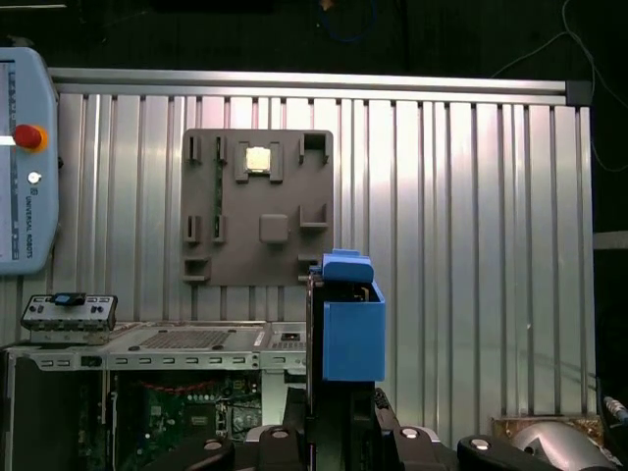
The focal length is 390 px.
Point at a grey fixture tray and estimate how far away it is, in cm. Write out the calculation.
Pixel: (257, 206)
Opposite edges: (256, 130), (256, 285)
Apparent size = 285 − 130 = 155 px
Physical size ≈ 21.4 cm
Distance from the camera = focal length × physical size ÷ apparent size = 390 × 21.4 ÷ 155 = 53.8 cm
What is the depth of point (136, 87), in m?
0.544
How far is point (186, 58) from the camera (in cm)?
135.8
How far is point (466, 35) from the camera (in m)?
1.418
